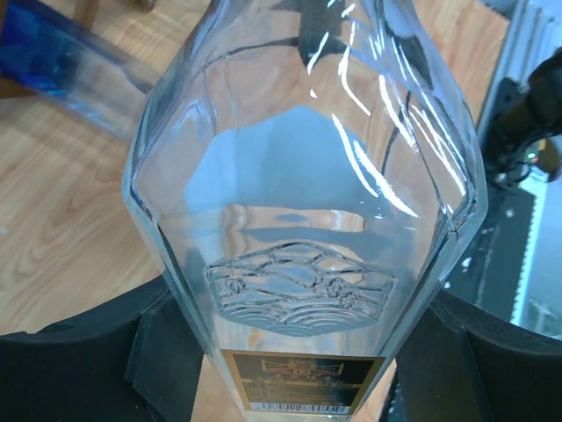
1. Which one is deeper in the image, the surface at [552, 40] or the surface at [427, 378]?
the surface at [552, 40]
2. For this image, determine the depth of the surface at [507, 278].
approx. 46.9 centimeters
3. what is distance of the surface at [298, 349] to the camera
approx. 8.9 centimeters
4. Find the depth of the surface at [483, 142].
approx. 52.8 centimeters
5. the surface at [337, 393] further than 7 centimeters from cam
yes
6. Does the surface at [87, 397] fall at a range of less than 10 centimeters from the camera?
yes
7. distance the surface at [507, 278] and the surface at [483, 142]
approx. 19.4 centimeters
